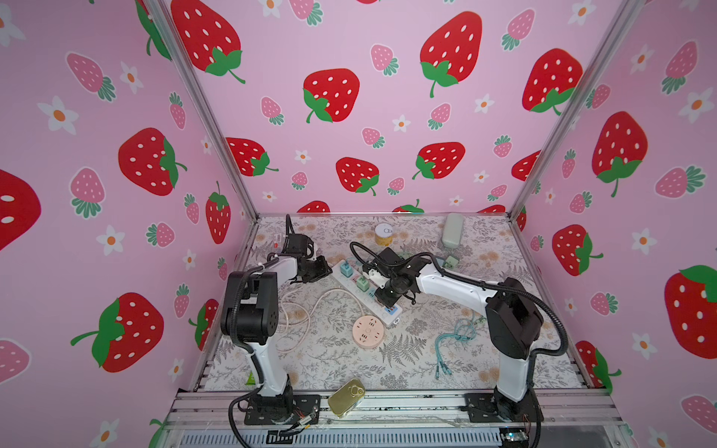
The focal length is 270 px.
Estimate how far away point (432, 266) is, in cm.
64.2
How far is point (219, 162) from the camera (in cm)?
101.6
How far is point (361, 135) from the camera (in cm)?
99.3
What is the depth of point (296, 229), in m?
1.20
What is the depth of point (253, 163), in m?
1.07
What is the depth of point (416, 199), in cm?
122.7
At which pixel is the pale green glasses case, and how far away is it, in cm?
(453, 227), 116.2 cm
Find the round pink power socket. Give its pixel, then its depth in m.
(368, 331), 0.873 m
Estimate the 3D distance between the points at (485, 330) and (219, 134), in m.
1.13
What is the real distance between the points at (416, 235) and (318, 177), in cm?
48.1
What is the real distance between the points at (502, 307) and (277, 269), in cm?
47.4
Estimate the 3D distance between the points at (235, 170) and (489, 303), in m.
1.01
